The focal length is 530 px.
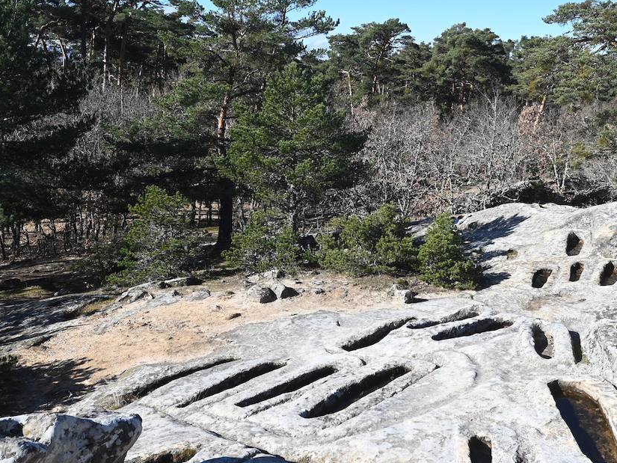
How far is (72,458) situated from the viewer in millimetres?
5395

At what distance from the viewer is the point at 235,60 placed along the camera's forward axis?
21.1m

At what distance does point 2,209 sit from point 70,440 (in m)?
13.6

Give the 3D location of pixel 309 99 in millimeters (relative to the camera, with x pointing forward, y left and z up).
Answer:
(18783, -68, 4722)

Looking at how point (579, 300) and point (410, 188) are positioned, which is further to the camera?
point (410, 188)

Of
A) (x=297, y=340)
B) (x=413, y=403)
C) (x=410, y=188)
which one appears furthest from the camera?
(x=410, y=188)

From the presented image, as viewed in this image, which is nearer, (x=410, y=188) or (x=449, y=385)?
(x=449, y=385)

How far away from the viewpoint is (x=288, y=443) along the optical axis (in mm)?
8490

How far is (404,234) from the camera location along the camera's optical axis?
18.8 meters

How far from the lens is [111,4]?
36.0 metres

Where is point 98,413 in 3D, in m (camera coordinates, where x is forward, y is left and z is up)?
(6.12, 2.26, -1.98)

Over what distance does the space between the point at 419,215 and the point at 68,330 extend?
19.9 metres

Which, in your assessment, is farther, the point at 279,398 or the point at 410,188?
the point at 410,188

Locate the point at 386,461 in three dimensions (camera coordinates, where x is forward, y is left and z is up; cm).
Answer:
(752, -113, -328)

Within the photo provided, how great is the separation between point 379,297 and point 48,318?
1032cm

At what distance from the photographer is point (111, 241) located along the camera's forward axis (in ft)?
73.9

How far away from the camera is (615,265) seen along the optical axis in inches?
627

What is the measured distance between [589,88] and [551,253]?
8163 mm

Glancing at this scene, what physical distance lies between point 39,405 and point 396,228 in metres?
11.2

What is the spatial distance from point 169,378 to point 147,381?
0.45m

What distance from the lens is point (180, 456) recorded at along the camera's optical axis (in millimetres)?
7706

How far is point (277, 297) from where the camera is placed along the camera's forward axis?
16.8 meters

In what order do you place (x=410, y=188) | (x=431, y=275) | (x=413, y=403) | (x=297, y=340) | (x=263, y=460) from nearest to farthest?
(x=263, y=460) < (x=413, y=403) < (x=297, y=340) < (x=431, y=275) < (x=410, y=188)
